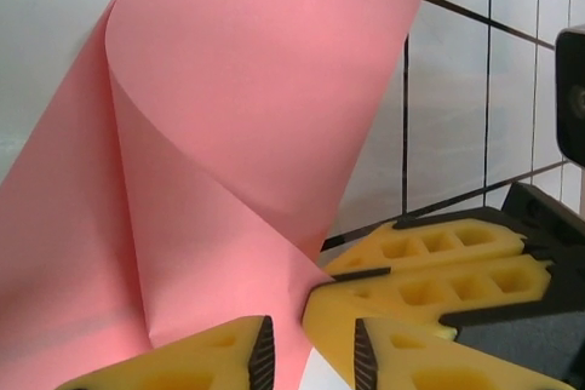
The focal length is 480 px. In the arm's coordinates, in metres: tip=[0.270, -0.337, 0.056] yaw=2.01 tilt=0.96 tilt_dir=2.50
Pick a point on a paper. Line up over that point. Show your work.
Paper: pixel (166, 202)
Spot straight below the gripper: (178, 292)
Error right in the image: about -0.002 m
Error up in the image: about 0.023 m
Image right, in the arm's axes = (cos(yaw), sin(yaw)) = (cos(2.01), sin(2.01)) = (-0.425, 0.905)
Image up, in the arm's axes = (-sin(yaw), cos(yaw)) = (-0.905, -0.425)
Move = error right * image right + error up * image up = -0.002 * (-0.425, 0.905) + 0.023 * (-0.905, -0.425) = (-0.020, -0.012) m
Target = tip + move = (0.270, -0.337) + (-0.020, -0.012) = (0.250, -0.349) m
Length of the move = sqrt((-0.020)^2 + (-0.012)^2) = 0.023 m
Already lined up (within 0.02 m)? 0.023 >= 0.02, so no
